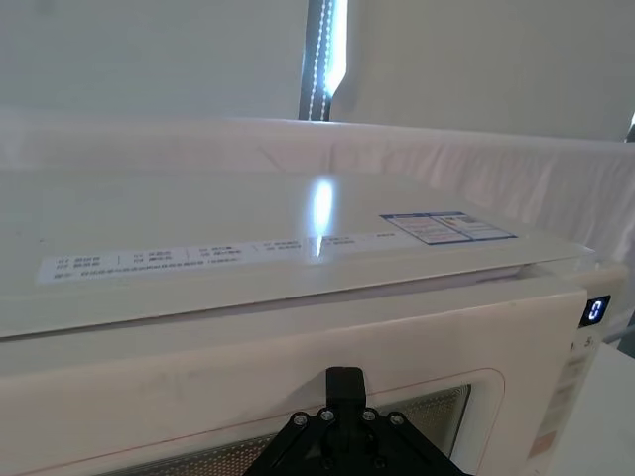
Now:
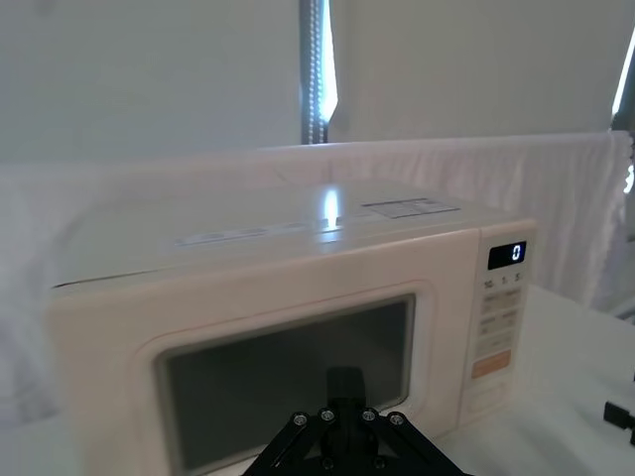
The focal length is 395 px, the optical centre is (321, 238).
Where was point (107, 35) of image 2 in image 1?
out of view
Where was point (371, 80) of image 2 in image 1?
[388, 53]
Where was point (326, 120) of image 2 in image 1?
[330, 94]
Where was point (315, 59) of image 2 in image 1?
[324, 18]
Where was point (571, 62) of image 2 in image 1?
[604, 61]
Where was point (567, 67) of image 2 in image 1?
[599, 66]
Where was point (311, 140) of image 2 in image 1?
[310, 115]
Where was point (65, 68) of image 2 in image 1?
out of view
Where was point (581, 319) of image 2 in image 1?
[607, 364]
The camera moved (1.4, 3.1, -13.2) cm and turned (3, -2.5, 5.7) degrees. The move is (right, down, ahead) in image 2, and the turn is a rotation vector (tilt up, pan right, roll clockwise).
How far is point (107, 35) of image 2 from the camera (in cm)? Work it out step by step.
Match in image 1: out of view, so can't triangulate
Depth by eye ~ 65.8 cm
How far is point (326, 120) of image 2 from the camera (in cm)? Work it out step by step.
Match in image 1: (330, 94)
Lens distortion: small
Corrected for the turn = (330, 94) rotated by (-3, 2.5, -5.7) degrees = (334, 116)
Disparity in x = 334 - 326 = 8 px, too small to triangulate
Depth by eye ~ 88.6 cm
